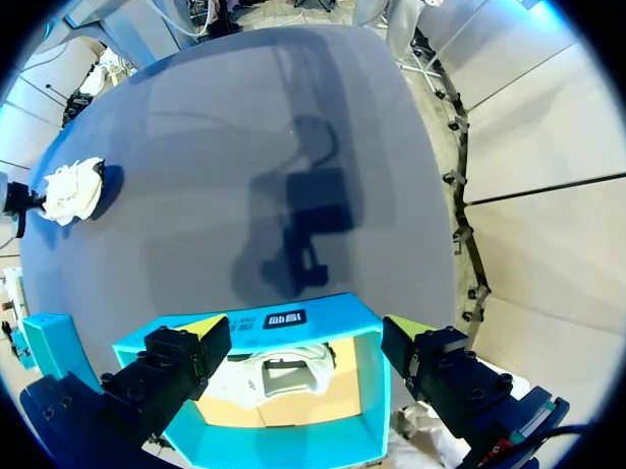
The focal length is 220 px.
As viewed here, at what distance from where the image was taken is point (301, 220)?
1.129ft

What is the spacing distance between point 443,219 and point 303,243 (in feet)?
0.915

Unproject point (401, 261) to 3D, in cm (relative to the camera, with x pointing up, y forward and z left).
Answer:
(-4.9, 36.0, -15.8)

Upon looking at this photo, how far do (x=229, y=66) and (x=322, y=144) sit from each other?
28.8cm

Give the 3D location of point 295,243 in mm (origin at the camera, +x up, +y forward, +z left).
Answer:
(-15, 342, 28)

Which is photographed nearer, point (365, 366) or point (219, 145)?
point (365, 366)

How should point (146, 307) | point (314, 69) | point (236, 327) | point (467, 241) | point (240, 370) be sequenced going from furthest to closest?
1. point (467, 241)
2. point (314, 69)
3. point (146, 307)
4. point (236, 327)
5. point (240, 370)

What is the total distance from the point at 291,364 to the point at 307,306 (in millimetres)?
101

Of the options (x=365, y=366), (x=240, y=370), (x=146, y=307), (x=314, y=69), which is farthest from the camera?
(x=314, y=69)

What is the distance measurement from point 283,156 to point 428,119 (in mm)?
1416

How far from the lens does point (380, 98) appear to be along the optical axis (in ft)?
1.202

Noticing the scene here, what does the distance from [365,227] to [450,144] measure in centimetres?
141.1

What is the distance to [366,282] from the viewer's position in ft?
1.155

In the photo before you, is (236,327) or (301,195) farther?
(301,195)

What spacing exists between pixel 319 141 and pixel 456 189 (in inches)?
50.28

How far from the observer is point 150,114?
1.038ft

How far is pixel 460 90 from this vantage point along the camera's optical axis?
1.093 m

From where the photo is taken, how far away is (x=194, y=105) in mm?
328

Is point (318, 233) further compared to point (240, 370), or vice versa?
point (318, 233)

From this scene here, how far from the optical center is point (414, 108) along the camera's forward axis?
374mm

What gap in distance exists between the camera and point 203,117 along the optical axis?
330mm

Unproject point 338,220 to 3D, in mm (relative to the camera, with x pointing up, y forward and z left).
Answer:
(23, 350, -42)

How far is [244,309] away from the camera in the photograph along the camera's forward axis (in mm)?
328
